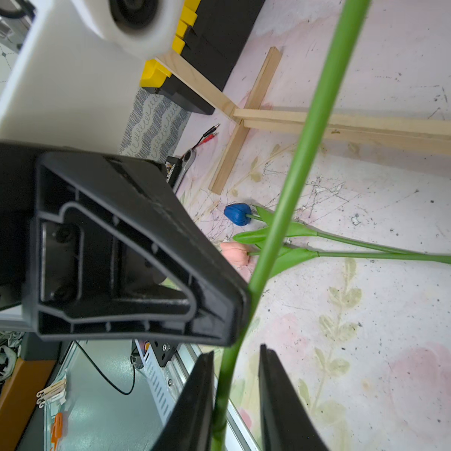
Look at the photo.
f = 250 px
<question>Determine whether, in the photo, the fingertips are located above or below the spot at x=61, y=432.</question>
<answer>above</answer>
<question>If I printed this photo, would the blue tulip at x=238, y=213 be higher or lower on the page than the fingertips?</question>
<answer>higher</answer>
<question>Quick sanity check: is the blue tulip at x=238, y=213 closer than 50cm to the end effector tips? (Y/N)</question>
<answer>Y</answer>
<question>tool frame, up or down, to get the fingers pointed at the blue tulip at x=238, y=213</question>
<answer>down</answer>
